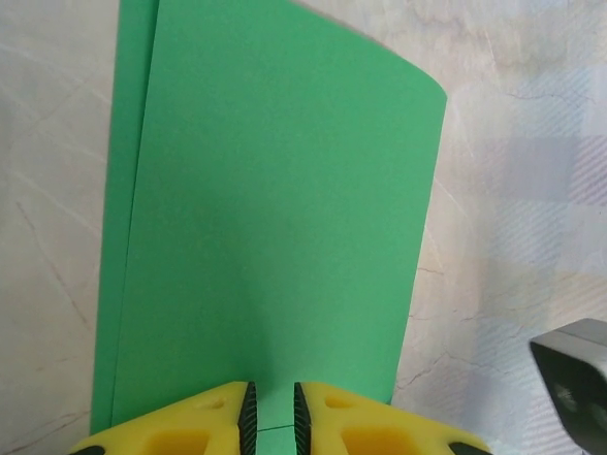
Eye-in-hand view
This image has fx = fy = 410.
The green sheet seen at [291, 134]: how far in front of the fingers, along the direction the hand points?

2.6cm

Going by the picture from the wrist, should the gripper shift up or shift down to point at the green sheet seen at [291, 134]?

up

How far do I shift left or right to line up with the green sheet seen at [291, 134]?

right 0.4cm

